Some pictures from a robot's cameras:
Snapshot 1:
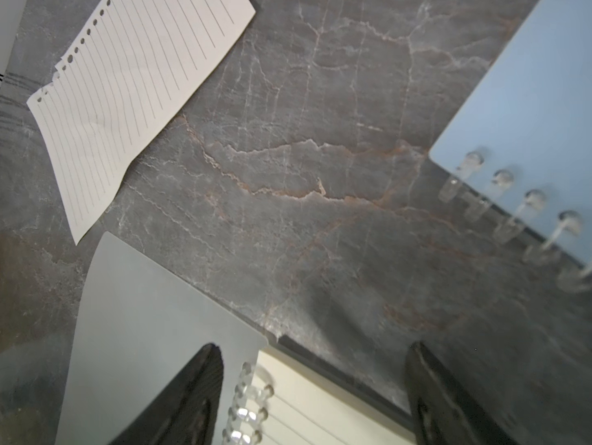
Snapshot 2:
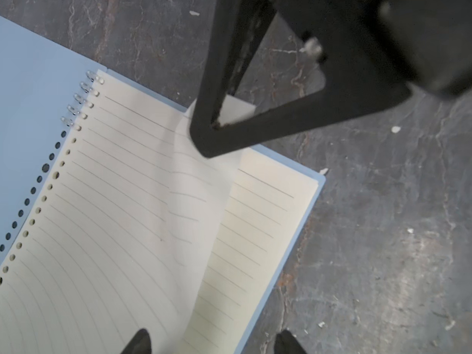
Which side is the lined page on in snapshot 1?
left
